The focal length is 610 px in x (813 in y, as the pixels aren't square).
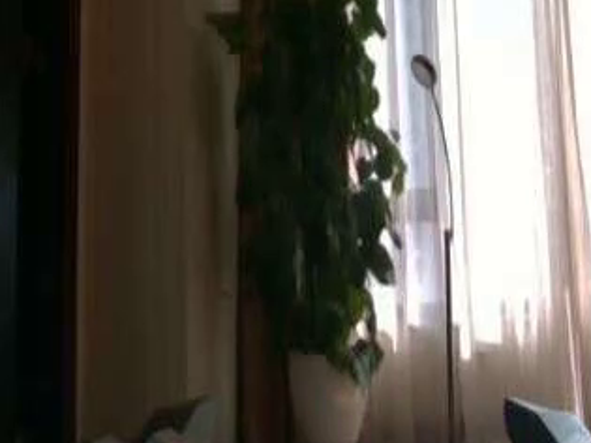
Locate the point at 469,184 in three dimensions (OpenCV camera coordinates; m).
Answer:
(0.873, -0.139, 3.009)

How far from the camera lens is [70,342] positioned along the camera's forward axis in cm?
221.1

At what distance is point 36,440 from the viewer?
2.15 meters

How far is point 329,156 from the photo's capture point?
235.0 centimetres

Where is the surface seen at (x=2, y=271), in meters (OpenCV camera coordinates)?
(-1.010, 0.128, 2.177)

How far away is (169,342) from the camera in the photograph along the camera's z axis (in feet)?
7.35

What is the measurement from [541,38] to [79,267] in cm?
229.2

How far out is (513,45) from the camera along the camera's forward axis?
3033mm

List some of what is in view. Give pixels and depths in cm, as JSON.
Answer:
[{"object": "slim floor lamp", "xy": [445, 261], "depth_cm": 289.2}]

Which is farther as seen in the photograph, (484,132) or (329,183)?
(484,132)

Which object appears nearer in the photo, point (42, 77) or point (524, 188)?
point (42, 77)

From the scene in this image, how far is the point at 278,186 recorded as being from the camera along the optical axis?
2.45 metres

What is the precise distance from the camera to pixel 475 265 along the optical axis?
2.98m

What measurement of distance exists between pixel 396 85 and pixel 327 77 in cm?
85.8

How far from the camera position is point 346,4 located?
8.058 ft

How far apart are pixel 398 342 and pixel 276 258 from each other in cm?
86.4

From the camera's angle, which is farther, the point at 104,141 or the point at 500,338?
the point at 500,338

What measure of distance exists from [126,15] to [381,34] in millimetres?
986
